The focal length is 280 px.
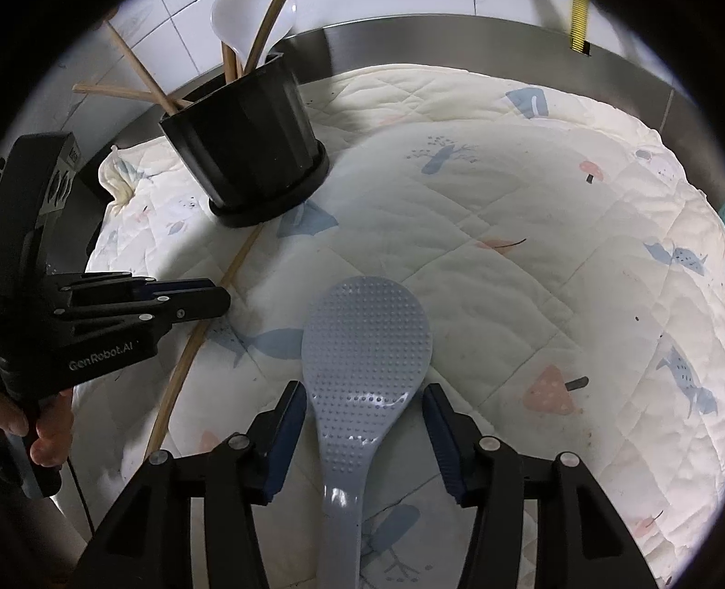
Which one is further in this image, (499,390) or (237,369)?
(237,369)

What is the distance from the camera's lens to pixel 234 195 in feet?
0.61

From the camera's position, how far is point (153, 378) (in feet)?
0.51

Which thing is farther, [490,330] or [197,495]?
[490,330]

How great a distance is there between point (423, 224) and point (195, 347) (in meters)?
0.17

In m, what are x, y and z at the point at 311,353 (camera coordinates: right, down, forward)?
(-0.025, 0.028, 0.132)

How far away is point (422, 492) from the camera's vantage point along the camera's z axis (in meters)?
0.10

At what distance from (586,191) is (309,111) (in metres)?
0.29

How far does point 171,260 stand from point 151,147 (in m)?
0.24

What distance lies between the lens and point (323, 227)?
189 millimetres

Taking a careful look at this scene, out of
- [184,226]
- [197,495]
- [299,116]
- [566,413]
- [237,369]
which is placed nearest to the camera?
[197,495]

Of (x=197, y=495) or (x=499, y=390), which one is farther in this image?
(x=499, y=390)

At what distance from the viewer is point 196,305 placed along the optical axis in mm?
140

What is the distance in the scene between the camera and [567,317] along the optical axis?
0.403ft

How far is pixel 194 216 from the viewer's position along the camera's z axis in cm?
23.8

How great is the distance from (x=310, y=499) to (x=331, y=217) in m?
0.17

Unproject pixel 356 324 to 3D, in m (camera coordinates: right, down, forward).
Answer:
(-0.003, 0.014, 0.134)

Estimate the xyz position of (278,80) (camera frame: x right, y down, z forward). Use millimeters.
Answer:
(-54, -140, 140)

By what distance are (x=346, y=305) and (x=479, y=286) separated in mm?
72

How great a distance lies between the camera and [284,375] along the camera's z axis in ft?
0.46

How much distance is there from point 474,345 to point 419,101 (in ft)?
0.81

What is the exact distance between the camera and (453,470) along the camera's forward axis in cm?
6.9

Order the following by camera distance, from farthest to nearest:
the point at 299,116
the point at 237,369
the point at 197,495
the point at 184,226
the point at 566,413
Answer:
1. the point at 184,226
2. the point at 299,116
3. the point at 237,369
4. the point at 566,413
5. the point at 197,495
